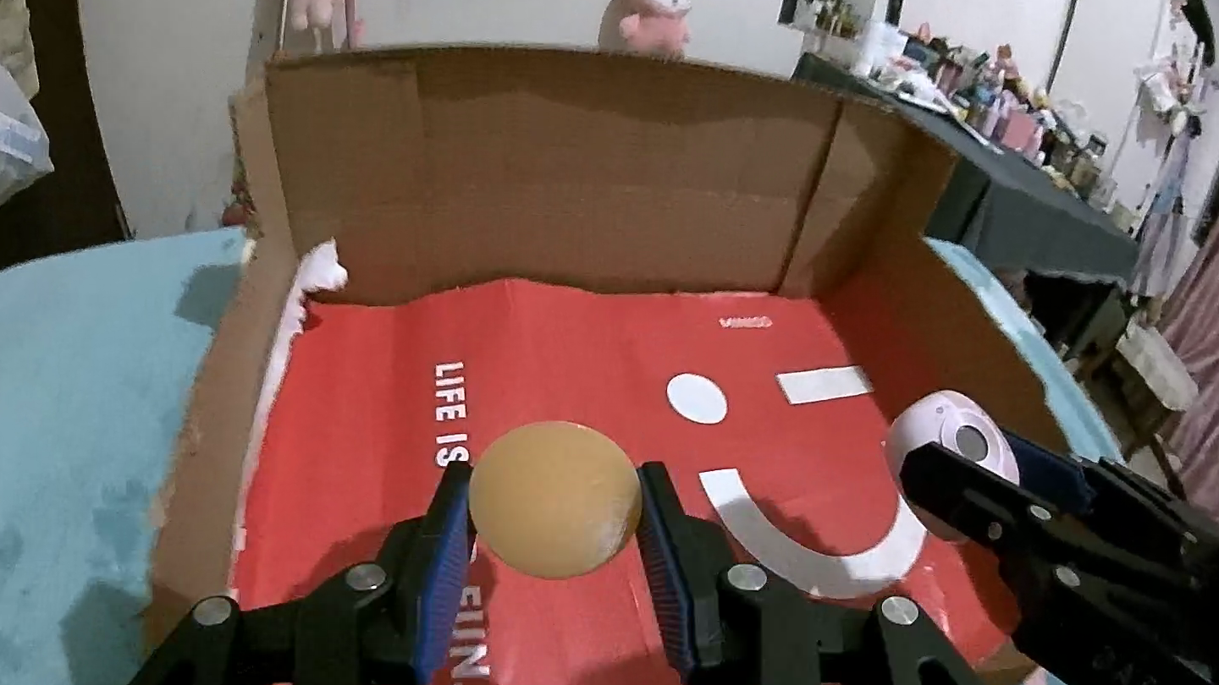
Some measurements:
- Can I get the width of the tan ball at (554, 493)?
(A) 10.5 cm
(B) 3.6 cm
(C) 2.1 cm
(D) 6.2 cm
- B
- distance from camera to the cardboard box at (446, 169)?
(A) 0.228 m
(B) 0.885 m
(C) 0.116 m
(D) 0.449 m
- A
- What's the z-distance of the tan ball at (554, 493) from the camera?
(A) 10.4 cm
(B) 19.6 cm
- A
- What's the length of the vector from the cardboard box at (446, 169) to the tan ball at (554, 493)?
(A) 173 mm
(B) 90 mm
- A
